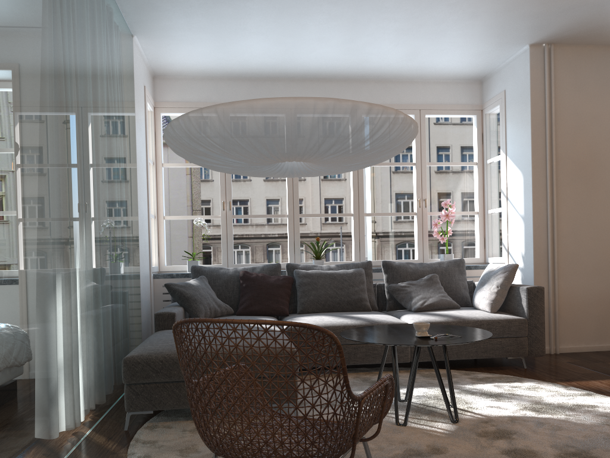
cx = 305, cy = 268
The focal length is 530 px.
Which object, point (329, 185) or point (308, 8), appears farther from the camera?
point (329, 185)

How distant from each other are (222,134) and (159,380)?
1.36 m

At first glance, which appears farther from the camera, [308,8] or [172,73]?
[172,73]

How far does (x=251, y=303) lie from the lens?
4.54 meters

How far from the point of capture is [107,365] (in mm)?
3273

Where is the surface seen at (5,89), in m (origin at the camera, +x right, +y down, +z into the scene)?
(-1.11, -0.66, 1.95)

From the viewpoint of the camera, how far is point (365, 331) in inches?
122

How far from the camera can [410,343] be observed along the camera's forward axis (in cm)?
263

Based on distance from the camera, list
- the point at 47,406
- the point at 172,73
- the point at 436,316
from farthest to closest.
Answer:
1. the point at 172,73
2. the point at 436,316
3. the point at 47,406

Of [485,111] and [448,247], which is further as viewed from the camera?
[448,247]

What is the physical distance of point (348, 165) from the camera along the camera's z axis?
3045 millimetres

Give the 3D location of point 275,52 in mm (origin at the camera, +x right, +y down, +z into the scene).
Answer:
(-266, -1954, 4760)

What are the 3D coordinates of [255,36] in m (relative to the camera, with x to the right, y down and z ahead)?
(-0.42, -1.94, 4.41)

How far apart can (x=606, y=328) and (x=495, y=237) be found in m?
26.0

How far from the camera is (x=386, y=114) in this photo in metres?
2.57

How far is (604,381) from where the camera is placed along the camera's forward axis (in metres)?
3.69

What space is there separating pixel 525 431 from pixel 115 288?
8.62 feet

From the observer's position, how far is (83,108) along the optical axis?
9.54 ft

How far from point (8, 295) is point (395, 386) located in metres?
1.91

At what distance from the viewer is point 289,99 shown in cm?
239

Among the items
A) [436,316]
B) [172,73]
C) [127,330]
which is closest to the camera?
[127,330]

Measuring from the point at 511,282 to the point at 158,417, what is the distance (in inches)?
117

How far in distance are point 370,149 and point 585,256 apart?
3.04 meters
